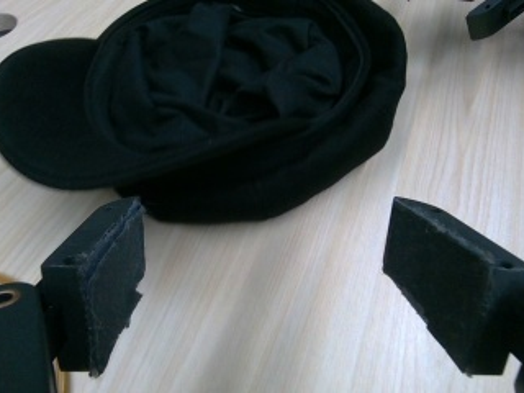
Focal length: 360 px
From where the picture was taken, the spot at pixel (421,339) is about 7.6 in away.
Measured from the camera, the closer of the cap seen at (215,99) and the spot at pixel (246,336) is the spot at pixel (246,336).
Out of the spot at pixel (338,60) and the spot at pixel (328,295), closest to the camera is the spot at pixel (328,295).
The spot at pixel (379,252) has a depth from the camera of 8.6 in.
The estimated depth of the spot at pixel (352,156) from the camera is 8.6 in.
